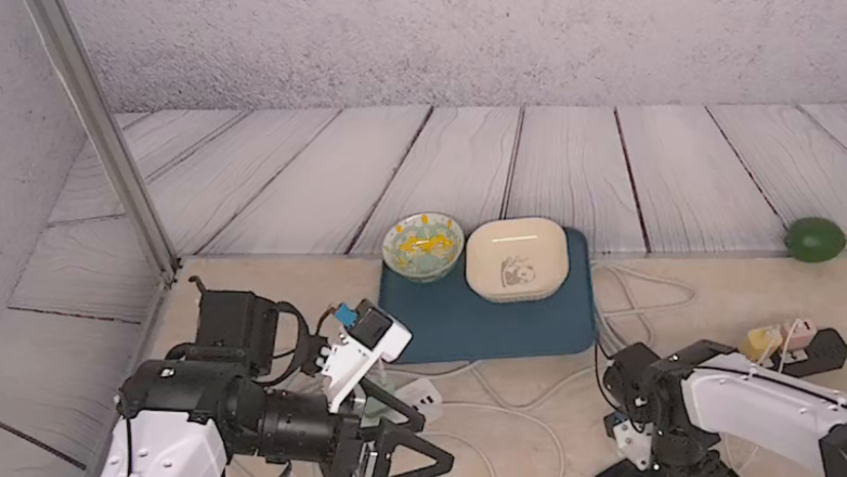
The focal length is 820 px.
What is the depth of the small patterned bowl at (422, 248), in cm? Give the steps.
Opposite edges: (381, 248), (464, 248)
Real size: about 12.0 cm
Size in pixels = 464 - 381 = 83 px
Depth = focal length * real size / size in pixels = 820 * 12.0 / 83 = 118.6 cm
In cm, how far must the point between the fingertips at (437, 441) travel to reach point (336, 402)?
10.4
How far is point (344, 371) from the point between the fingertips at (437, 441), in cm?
11.1
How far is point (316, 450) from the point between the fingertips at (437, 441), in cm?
11.3
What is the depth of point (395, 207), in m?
1.206
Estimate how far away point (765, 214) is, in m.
1.217
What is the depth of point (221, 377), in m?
0.570
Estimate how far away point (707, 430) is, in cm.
72.3
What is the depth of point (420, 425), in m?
0.771
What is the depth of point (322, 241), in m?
1.258
